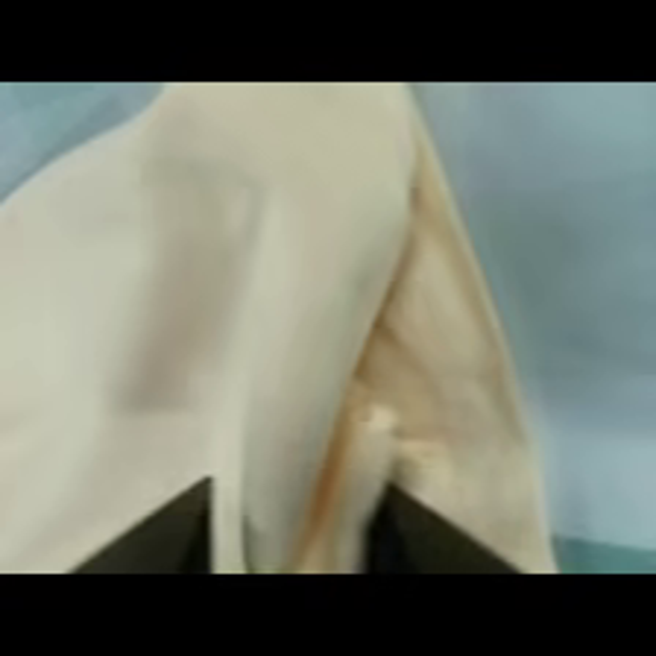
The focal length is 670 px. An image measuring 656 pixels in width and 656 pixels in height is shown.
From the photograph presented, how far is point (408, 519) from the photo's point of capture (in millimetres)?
159

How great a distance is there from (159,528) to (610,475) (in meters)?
0.106

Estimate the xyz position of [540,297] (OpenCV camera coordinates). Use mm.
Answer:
(57, -15, 149)

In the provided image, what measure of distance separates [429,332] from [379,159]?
1.61 inches

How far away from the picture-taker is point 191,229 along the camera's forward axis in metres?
0.175

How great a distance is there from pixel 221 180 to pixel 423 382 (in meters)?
0.071

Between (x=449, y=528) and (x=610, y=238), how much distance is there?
72 millimetres

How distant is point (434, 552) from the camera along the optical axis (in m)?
0.143

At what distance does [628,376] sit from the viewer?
0.146m

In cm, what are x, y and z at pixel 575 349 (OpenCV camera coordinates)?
(6.5, -0.3, 15.0)

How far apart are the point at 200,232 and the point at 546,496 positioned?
4.30 inches

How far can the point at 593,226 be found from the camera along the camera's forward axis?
0.137 metres

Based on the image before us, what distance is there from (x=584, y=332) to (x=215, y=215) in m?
0.092

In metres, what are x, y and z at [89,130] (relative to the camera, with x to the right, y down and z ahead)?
(-0.057, -0.069, 0.197)

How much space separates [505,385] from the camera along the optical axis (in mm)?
157

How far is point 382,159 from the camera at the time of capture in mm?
150

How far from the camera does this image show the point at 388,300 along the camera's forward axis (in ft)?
0.512

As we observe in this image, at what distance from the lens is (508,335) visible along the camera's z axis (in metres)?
0.154
